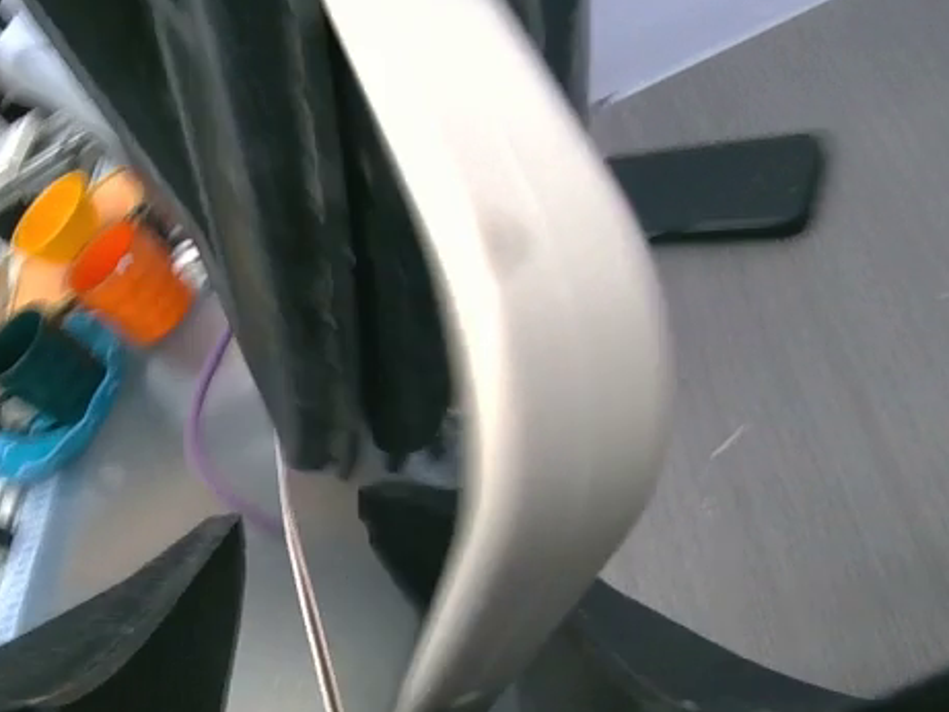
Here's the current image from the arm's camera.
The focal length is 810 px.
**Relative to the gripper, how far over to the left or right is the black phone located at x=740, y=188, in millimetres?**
It comes to 215 millimetres to the right.

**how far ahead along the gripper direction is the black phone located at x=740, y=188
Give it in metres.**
It's 0.344 metres.

